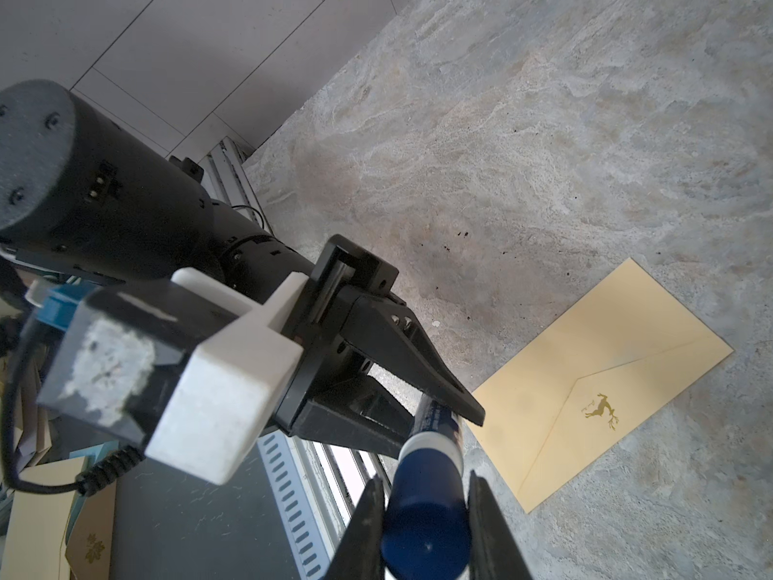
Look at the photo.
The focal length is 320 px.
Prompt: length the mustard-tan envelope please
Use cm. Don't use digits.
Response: Twenty-two centimetres

